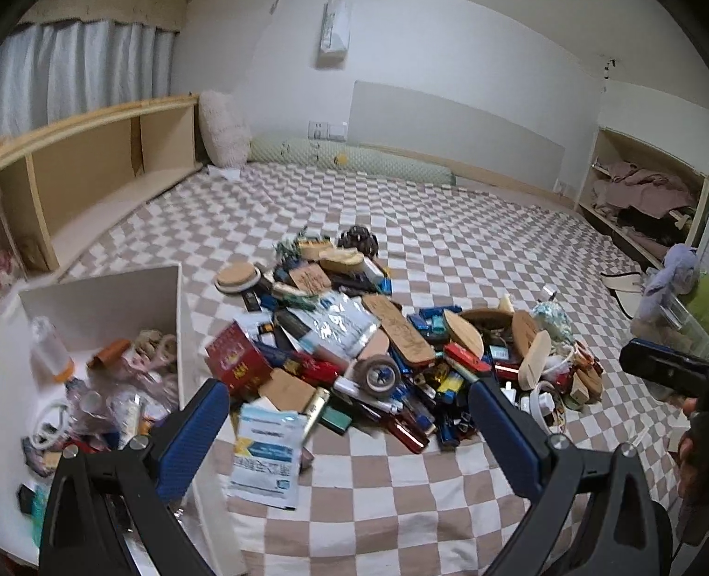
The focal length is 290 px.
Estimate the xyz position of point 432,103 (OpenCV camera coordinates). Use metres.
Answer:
(0.355, -0.836, 1.068)

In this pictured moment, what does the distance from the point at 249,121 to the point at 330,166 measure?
0.463 metres

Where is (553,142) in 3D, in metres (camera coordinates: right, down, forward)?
(1.073, -0.793, 1.119)

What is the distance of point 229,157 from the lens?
91.1 cm

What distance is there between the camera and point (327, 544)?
173mm

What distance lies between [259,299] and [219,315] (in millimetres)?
73

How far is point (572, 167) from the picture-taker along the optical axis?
1.188 metres

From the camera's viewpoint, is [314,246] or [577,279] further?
[577,279]

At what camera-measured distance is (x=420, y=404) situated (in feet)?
0.986

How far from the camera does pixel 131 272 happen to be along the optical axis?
0.255 meters

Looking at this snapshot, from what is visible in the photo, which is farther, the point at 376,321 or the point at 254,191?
the point at 254,191

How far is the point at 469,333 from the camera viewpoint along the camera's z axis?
1.201 ft

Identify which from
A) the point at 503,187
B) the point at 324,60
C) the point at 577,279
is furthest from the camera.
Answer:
the point at 503,187

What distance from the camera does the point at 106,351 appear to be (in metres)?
0.217

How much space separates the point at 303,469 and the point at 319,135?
127.2cm

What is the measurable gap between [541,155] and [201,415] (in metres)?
1.696

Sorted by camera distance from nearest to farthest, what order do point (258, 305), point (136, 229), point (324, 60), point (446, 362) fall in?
1. point (446, 362)
2. point (258, 305)
3. point (136, 229)
4. point (324, 60)

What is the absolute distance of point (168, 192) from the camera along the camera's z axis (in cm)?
72.5

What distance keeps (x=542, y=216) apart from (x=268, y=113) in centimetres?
133.0

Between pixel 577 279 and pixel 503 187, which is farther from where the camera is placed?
pixel 503 187

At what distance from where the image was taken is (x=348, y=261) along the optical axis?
499mm

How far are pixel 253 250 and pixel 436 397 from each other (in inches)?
17.67

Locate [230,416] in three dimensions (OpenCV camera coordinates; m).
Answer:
(-0.135, 0.139, 0.269)
